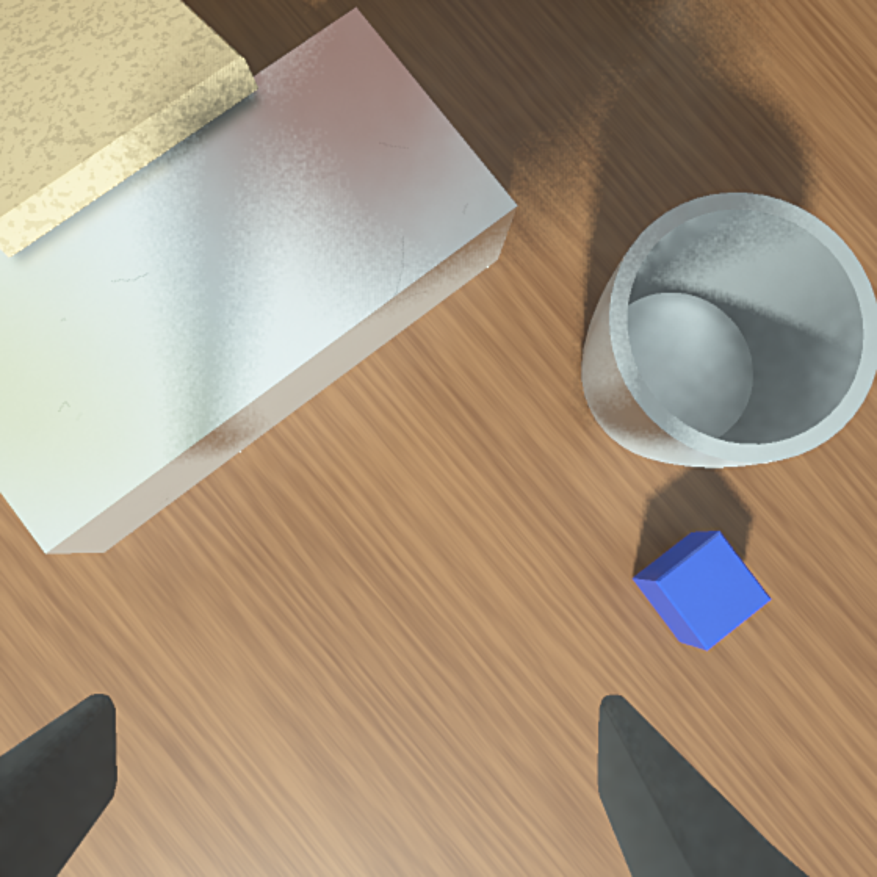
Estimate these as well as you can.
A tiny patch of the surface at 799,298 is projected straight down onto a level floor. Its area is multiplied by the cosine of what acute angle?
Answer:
Approximately 85°
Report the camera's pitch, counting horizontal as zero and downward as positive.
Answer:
Approximately 82°
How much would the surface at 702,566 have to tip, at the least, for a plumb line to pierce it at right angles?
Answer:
Approximately 0°
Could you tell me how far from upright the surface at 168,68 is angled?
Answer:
Approximately 65°
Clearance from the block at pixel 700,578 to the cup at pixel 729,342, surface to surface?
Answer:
Approximately 1.5 centimetres
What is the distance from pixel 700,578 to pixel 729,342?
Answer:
Approximately 6.0 centimetres
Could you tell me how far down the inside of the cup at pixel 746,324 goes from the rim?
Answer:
Approximately 4.1 centimetres
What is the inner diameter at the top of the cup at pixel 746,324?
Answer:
Approximately 4.7 centimetres
